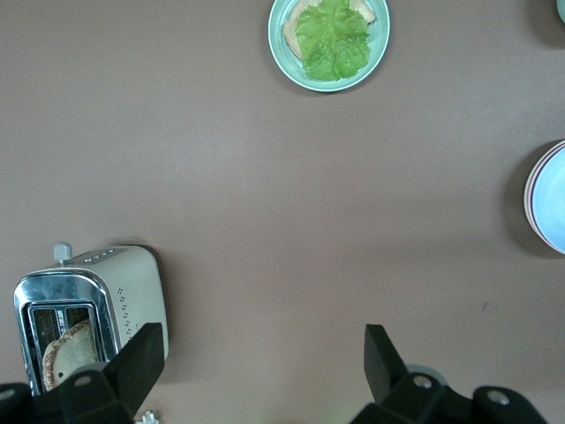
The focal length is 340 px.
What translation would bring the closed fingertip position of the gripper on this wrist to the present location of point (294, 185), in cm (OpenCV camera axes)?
(2.7, -11.8, 45.3)

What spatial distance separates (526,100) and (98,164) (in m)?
0.77

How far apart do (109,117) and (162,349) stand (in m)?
0.59

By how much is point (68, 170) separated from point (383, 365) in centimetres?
70.5

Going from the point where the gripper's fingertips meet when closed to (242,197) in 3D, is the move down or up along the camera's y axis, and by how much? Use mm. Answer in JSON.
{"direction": "up", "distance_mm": 96}

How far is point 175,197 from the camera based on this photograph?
25.13 inches

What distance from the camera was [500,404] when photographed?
93 millimetres

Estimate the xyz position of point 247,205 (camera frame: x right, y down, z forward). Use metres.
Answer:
(-0.069, -0.019, 0.629)

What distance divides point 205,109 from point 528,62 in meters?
0.55

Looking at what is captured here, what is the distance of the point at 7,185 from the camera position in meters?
0.66

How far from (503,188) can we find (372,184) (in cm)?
22.6

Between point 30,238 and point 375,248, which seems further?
point 30,238

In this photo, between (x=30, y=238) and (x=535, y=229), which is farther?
(x=30, y=238)

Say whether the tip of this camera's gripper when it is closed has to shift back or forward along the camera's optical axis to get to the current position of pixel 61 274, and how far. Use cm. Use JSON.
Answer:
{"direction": "forward", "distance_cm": 32.8}

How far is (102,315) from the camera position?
0.49 m

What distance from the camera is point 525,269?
609 millimetres

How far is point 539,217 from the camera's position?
0.56 meters

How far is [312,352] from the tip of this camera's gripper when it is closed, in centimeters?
54.3

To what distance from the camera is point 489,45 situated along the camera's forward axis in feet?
1.83

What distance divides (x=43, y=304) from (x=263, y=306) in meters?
0.35

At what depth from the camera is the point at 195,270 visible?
65.7 cm

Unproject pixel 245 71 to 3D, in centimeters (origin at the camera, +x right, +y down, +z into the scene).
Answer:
(-6.9, -25.2, 59.5)

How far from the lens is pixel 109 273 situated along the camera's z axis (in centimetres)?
51.9

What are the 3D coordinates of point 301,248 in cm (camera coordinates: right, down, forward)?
(3.0, 6.1, 63.3)

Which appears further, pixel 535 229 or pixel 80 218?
pixel 80 218
